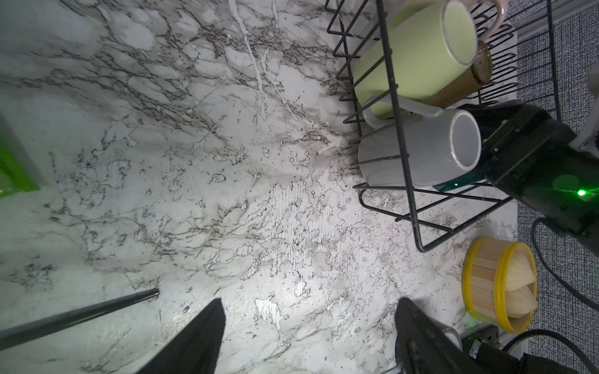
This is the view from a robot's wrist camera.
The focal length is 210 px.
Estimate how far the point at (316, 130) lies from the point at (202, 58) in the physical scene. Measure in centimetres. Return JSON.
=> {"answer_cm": 14.0}
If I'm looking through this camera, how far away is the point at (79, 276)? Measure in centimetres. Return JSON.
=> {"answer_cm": 16.1}
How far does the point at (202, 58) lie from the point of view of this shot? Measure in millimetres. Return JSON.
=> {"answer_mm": 205}
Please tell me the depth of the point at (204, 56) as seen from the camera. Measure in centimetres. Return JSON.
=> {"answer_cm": 20.6}
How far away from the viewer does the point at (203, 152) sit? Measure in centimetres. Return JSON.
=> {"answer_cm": 20.4}
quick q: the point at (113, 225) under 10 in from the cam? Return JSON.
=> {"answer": true}
